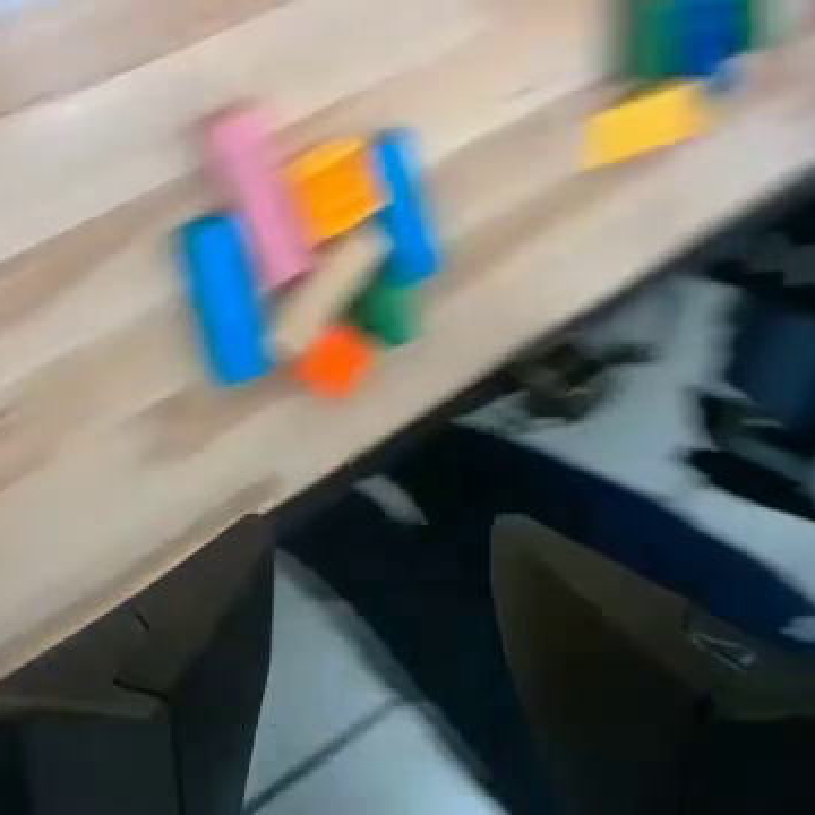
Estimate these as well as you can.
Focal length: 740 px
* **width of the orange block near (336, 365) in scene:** 3.6 cm
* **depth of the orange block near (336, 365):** 36.1 cm
